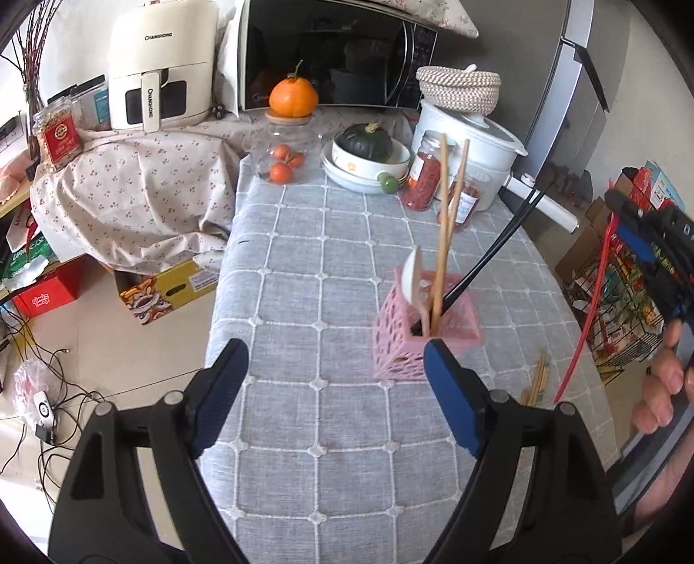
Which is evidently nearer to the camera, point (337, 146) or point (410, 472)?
point (410, 472)

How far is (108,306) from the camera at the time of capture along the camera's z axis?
530mm

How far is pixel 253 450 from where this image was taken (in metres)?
0.198

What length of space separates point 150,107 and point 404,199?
49.1 cm

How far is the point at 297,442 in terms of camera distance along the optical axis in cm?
21.2

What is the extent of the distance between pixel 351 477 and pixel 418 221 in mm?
402

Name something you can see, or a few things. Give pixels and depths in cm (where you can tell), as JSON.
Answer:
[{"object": "white spoon", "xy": [414, 278], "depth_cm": 19.7}, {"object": "pink utensil holder", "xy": [427, 326], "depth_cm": 23.4}, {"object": "microwave", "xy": [334, 56], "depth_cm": 38.5}, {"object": "air fryer", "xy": [162, 65]}]

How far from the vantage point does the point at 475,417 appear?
2.65 inches

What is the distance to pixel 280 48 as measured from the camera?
0.326 meters

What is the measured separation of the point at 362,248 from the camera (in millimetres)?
383

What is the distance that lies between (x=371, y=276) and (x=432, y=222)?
0.193 metres

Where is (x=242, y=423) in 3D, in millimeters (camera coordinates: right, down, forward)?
(-96, 134, 212)

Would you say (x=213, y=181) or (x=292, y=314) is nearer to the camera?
(x=292, y=314)

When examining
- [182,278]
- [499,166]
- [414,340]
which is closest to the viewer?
[414,340]

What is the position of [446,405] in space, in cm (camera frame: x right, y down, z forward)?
(3.8, 4.7, 8.8)

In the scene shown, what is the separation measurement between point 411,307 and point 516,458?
6.61 inches

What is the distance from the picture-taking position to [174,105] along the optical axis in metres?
0.341

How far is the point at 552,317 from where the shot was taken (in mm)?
366
